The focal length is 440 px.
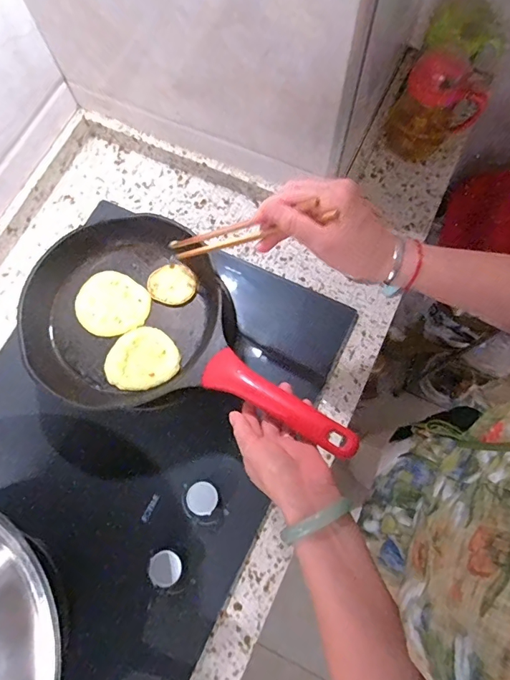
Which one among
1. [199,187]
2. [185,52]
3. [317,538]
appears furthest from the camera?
[199,187]

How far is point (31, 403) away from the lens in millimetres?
620

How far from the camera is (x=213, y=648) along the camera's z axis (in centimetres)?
53.7

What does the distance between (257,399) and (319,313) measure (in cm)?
22.0

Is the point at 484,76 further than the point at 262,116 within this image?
Yes

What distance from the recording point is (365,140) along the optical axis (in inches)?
27.91

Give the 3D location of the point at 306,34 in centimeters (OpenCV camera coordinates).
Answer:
(5.1, -30.0, 42.9)

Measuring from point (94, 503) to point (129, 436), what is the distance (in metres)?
0.098

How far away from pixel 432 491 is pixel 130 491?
1.270 ft

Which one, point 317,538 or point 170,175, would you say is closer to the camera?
point 317,538

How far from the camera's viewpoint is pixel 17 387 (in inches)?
24.54

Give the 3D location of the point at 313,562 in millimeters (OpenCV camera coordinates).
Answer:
(47, 179, 351)

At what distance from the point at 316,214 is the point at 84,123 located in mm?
540

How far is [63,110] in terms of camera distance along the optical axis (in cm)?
69.9

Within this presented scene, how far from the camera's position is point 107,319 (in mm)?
561

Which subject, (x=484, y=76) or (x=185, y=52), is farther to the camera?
(x=484, y=76)

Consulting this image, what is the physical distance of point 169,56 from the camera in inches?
20.96

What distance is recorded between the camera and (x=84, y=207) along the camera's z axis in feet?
2.339

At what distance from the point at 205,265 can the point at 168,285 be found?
2.21 inches

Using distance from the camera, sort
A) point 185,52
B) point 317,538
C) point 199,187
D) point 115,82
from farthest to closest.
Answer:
point 199,187 → point 115,82 → point 185,52 → point 317,538

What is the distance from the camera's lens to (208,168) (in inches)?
27.05

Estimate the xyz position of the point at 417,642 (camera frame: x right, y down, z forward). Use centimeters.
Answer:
(10.6, 19.8, 28.6)

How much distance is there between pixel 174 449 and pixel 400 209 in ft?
1.650
